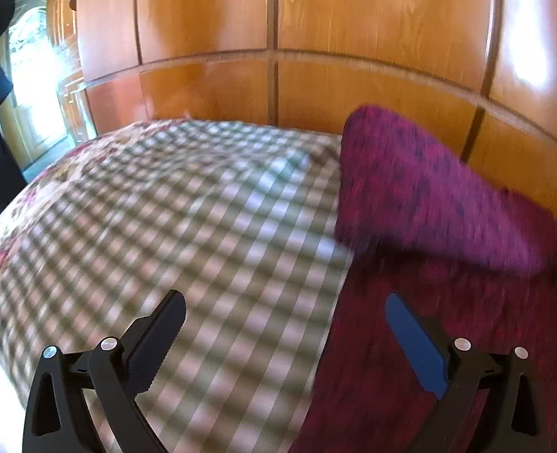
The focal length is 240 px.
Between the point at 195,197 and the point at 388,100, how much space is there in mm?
349

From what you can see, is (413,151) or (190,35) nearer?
(413,151)

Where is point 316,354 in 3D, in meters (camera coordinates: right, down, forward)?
(0.026, 0.091, 0.155)

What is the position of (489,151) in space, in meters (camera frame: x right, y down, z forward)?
(0.393, -0.141, 0.312)

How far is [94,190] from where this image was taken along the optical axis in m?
0.28

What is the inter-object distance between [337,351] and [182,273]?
14.5cm

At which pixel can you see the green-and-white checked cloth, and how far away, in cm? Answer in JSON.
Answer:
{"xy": [191, 214], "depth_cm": 25.4}

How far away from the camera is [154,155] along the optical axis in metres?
0.36

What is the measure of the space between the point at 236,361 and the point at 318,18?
1.546 feet

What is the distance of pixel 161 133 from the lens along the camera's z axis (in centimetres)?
41.5

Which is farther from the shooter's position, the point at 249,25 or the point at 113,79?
the point at 113,79

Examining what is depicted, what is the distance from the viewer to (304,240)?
232mm

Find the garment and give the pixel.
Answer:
(425, 309)

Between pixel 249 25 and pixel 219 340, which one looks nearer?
pixel 219 340

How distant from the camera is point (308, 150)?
321 millimetres

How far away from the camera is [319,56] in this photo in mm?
342

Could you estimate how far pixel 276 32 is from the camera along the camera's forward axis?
333mm

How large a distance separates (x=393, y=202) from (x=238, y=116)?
419 millimetres

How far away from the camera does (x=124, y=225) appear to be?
0.24m
